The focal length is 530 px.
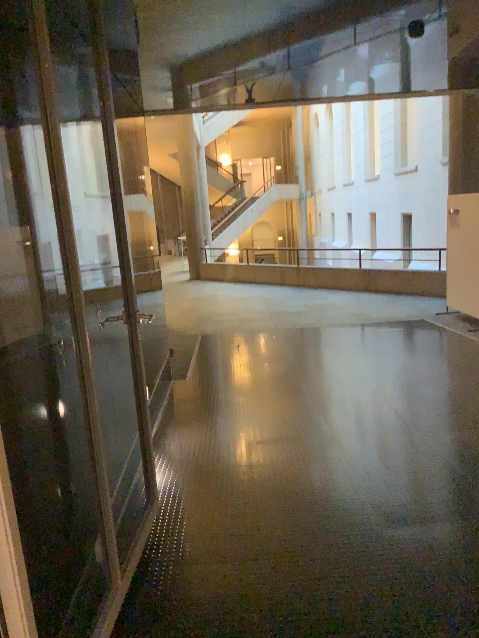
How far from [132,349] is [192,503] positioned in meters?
0.98

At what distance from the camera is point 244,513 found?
278 cm

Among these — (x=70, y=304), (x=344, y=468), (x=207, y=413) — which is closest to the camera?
(x=70, y=304)

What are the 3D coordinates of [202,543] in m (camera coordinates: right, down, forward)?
(-0.18, 1.12, 2.55)

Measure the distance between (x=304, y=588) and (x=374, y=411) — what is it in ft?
6.90

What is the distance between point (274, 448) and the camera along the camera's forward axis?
11.8 ft

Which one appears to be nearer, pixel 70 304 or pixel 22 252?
pixel 22 252

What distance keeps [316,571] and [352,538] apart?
1.00 feet

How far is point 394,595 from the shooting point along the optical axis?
2088 millimetres

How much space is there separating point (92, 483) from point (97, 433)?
27cm

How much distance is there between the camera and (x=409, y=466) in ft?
10.4

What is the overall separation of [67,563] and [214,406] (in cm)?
234

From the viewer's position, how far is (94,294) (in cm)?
289

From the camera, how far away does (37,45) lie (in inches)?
67.0

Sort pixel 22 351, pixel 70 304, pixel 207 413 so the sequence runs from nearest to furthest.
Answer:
pixel 22 351 → pixel 70 304 → pixel 207 413

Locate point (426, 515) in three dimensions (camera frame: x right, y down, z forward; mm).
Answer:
(946, 1026, 2645)

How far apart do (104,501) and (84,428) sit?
32 cm

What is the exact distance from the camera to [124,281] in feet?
8.45

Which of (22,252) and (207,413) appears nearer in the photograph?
(22,252)

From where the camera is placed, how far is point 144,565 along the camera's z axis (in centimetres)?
235

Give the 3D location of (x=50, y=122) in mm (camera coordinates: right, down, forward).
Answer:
(-634, -640, 1770)

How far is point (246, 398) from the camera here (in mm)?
4609

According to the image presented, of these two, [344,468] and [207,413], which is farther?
[207,413]
